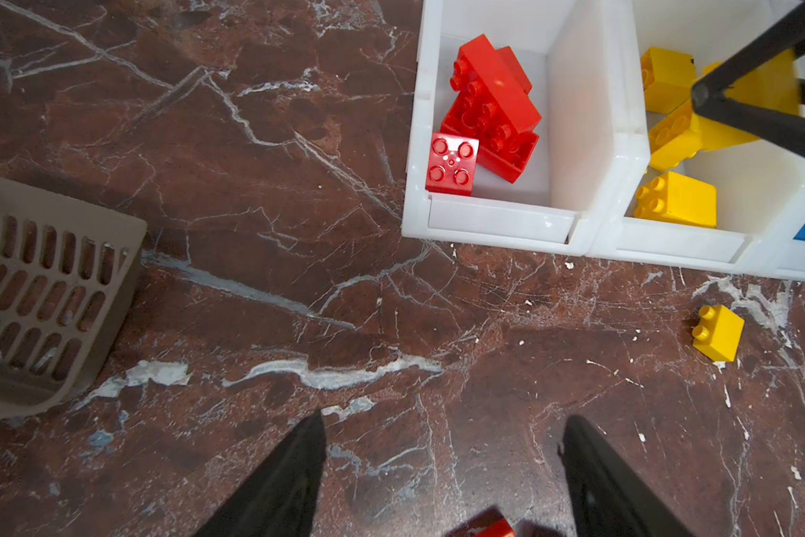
If the yellow lego seen at (718, 331) were in the middle of the frame, which direction, left or right, would the camera turn to put the red plastic studded brick seen at (453, 150) there instead?
left
Sweeping the yellow lego seen at (718, 331) away from the red plastic studded brick seen at (453, 150) means moving it which way in the image, left or right?
right
